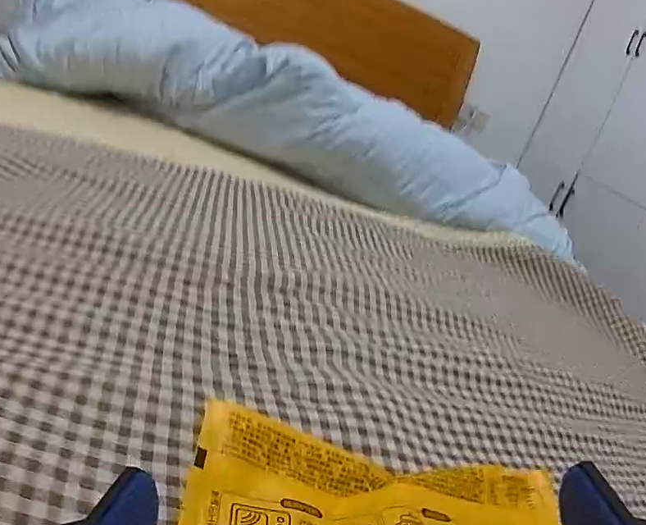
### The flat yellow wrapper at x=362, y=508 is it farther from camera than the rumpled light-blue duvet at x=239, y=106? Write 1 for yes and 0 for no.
0

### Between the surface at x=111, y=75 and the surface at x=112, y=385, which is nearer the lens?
The surface at x=112, y=385.

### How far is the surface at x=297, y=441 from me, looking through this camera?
23.7 centimeters.

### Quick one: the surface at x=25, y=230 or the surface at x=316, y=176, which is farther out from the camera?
The surface at x=316, y=176.

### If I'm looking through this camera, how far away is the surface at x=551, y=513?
25.5 centimeters.

